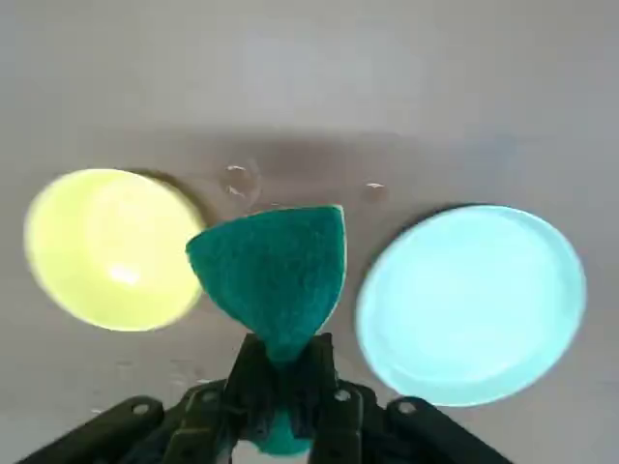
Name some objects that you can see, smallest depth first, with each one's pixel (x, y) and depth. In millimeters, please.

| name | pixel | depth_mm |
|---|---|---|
| yellow bowl | [106, 246] | 292 |
| light blue plate | [472, 305] | 319 |

